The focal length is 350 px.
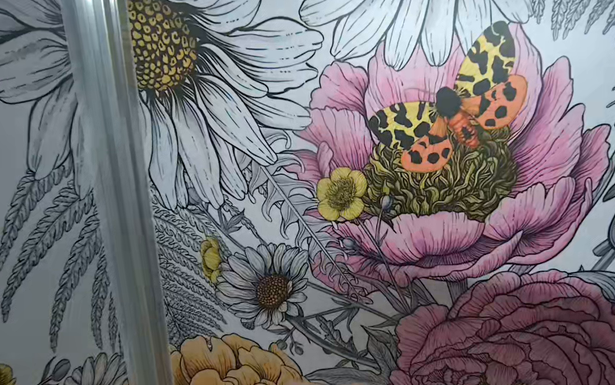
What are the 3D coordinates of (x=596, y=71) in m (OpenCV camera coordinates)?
(0.275, -0.106, 0.319)

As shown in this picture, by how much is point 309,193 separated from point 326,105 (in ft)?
0.308

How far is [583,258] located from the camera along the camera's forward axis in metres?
0.359

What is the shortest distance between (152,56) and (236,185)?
0.154 metres

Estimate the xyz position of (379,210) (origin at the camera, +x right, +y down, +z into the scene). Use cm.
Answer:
(8.4, 2.0, 39.7)

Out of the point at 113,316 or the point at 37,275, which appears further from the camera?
the point at 113,316

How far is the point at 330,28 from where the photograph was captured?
36.3 centimetres

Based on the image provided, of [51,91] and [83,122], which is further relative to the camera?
[83,122]

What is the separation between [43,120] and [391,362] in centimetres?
45.0

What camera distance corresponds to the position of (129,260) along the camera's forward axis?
0.447m

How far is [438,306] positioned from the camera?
0.409 meters

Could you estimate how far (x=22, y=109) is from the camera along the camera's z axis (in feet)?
1.104

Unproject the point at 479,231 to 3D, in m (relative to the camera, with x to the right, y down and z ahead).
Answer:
(0.194, 0.041, 0.378)

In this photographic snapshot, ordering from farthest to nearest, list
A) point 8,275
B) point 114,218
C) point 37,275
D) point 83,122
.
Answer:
point 114,218, point 83,122, point 37,275, point 8,275

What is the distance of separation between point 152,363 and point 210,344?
0.079 m

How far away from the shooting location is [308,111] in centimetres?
38.9

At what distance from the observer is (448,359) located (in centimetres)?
42.3

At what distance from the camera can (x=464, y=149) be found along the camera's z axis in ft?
1.188

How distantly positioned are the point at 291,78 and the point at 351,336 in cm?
30.1

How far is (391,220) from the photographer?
15.65 inches

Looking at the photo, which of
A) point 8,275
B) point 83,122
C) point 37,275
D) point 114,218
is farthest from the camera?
point 114,218

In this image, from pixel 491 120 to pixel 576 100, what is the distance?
7.9cm

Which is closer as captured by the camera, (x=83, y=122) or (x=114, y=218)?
(x=83, y=122)
